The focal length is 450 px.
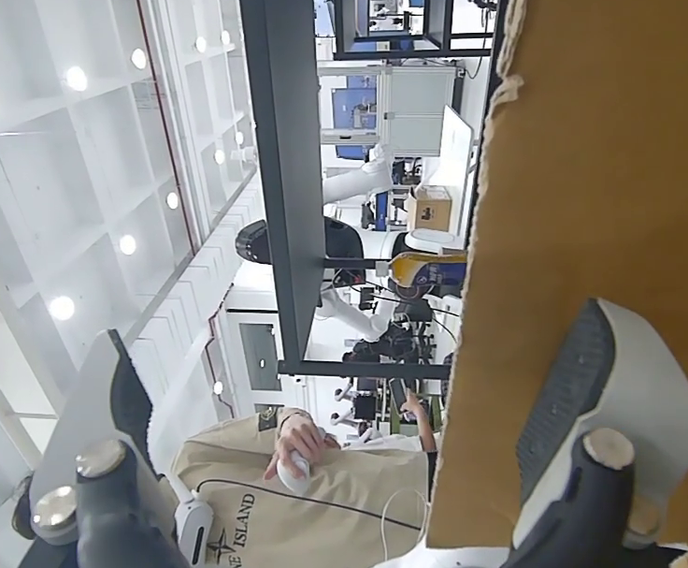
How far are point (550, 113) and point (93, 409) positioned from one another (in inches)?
4.33

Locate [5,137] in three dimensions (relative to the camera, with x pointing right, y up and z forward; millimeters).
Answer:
(-2932, 1245, 3857)

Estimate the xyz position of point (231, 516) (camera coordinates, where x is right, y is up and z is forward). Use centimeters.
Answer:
(-23.5, -48.0, 92.8)

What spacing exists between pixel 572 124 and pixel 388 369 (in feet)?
2.227

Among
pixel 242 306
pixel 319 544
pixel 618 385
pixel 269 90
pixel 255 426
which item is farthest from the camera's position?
pixel 242 306

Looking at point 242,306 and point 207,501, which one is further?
point 242,306

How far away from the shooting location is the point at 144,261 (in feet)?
17.822

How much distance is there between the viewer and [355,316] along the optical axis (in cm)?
176.3

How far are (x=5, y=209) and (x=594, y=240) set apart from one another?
4.847m

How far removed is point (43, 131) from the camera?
4.201 metres

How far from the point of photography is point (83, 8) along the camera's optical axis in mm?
4539

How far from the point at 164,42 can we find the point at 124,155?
1.298m

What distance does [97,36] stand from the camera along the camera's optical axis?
4677 millimetres

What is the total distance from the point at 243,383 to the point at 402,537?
5397 mm

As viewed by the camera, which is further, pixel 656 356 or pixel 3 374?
pixel 3 374

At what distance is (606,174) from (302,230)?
59.7 centimetres

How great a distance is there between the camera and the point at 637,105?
0.087 meters

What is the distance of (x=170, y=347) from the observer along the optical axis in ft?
16.519

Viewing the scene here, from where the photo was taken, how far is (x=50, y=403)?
3.940 meters

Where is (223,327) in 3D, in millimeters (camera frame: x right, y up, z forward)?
(-1562, -598, 5798)

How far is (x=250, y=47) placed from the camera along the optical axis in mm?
487

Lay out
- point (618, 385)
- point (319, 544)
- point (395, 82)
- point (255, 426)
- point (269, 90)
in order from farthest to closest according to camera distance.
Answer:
point (395, 82), point (255, 426), point (319, 544), point (269, 90), point (618, 385)

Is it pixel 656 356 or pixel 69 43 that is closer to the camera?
pixel 656 356
